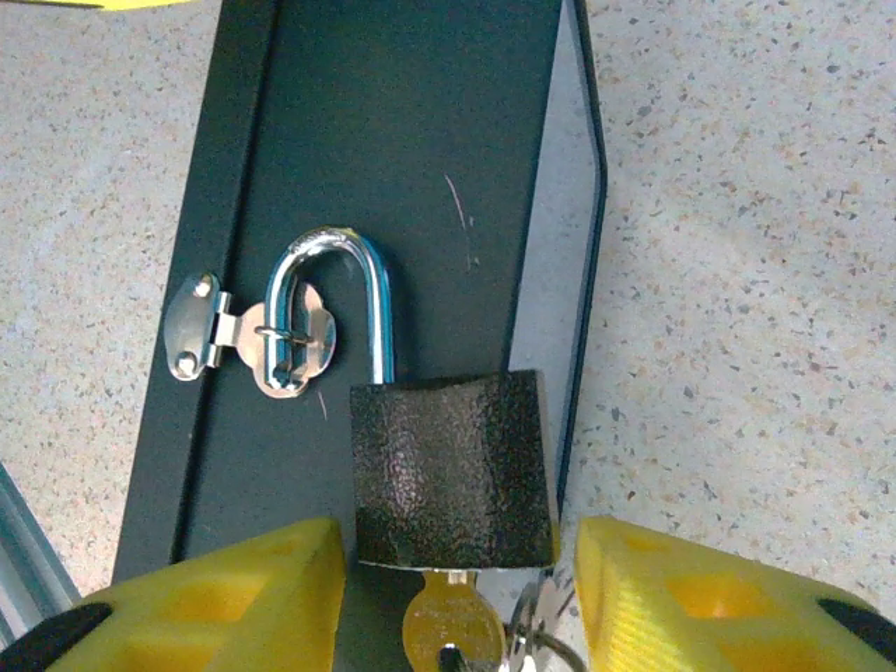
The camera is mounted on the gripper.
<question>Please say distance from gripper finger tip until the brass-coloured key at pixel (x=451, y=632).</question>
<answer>1.4 cm</answer>
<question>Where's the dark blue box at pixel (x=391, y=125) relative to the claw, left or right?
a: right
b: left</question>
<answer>b: left</answer>
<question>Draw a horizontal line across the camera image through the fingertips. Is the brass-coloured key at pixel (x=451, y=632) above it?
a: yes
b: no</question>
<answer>b: no</answer>
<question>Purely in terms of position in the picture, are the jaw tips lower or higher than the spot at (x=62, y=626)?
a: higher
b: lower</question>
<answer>a: higher</answer>
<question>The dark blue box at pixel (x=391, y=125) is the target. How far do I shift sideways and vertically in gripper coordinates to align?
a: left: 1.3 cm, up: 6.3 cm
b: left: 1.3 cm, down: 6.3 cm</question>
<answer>a: left: 1.3 cm, up: 6.3 cm</answer>
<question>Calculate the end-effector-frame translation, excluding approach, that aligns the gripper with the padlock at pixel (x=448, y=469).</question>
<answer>Left: 0.2 cm, up: 1.9 cm</answer>
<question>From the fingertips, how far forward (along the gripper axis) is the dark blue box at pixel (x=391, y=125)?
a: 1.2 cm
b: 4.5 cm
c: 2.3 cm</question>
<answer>b: 4.5 cm</answer>
